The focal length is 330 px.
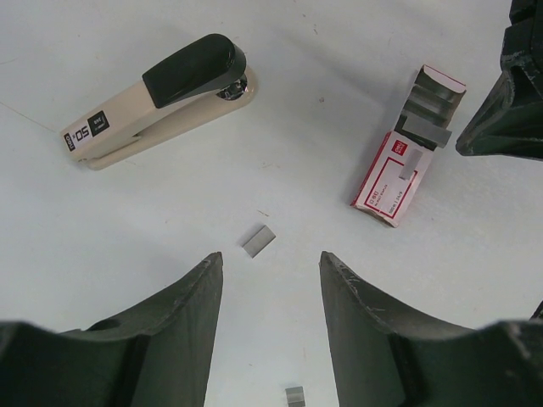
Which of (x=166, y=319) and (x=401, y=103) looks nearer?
(x=166, y=319)

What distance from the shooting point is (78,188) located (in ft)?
0.87

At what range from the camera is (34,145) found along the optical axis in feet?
0.86

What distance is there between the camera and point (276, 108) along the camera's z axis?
26.5cm

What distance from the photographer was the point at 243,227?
266mm

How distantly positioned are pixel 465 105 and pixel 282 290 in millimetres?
211

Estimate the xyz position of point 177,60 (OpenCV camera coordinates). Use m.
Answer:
(-0.061, -0.092, 0.208)

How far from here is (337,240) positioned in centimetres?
26.7

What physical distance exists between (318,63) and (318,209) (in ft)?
0.39

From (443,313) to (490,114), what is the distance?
160 mm

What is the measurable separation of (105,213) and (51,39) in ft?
0.47

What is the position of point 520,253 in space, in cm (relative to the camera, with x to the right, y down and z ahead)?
(20.2, 3.9, 27.0)

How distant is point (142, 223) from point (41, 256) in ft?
0.28

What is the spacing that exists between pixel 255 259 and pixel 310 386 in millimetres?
113

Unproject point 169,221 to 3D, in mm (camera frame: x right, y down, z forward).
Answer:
(-84, 13, 265)

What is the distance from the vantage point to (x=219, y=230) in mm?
266

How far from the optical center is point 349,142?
266 millimetres

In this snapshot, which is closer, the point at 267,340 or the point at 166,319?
the point at 166,319

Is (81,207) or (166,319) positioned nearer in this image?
(166,319)

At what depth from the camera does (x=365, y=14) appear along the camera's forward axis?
0.870 feet

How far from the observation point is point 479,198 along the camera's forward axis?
268mm
